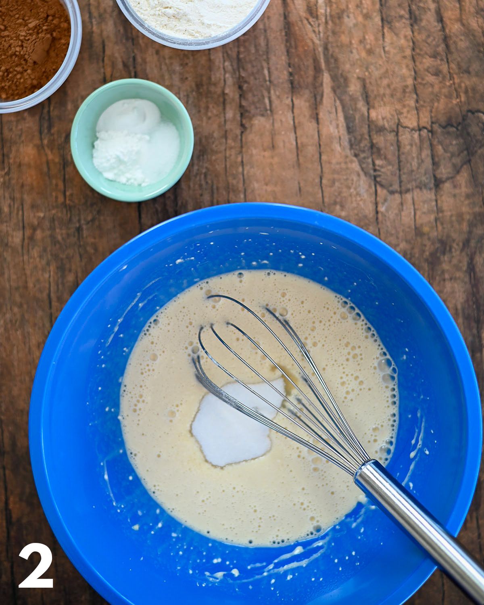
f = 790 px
the bowl rim at x=147, y=188 width: 0.07 meters
the whisk wire loop at x=305, y=409 ↔ the egg and milk mixture at x=267, y=458 distance: 0.04 meters
object width the egg and milk mixture: 0.17 meters
